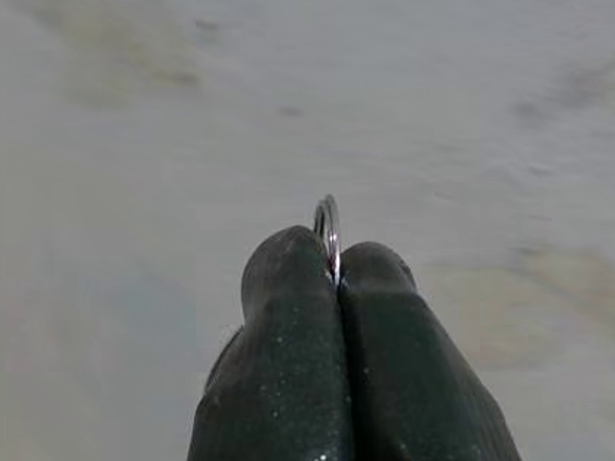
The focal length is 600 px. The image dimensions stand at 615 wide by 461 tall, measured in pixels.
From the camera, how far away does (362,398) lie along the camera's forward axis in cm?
6.2

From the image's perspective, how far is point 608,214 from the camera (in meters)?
0.230

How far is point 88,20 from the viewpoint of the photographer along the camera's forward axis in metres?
0.291

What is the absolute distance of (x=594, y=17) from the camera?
0.690 feet

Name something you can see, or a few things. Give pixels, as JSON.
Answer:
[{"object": "key ring", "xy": [326, 220]}]

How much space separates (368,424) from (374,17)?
0.679 ft

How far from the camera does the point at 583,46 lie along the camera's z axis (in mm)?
215

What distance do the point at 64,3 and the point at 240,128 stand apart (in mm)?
110

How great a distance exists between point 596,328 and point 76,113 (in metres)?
0.267

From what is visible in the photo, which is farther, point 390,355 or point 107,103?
point 107,103

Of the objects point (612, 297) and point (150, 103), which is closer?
point (612, 297)

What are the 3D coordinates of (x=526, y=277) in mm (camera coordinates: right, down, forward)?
(90, 19, 249)

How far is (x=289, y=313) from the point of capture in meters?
0.069

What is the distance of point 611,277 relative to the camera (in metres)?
0.237

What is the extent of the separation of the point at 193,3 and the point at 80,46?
2.75 inches

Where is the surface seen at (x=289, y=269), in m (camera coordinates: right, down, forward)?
(-0.002, 0.005, 0.079)

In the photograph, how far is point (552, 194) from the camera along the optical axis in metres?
0.235

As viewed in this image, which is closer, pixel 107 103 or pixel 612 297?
pixel 612 297
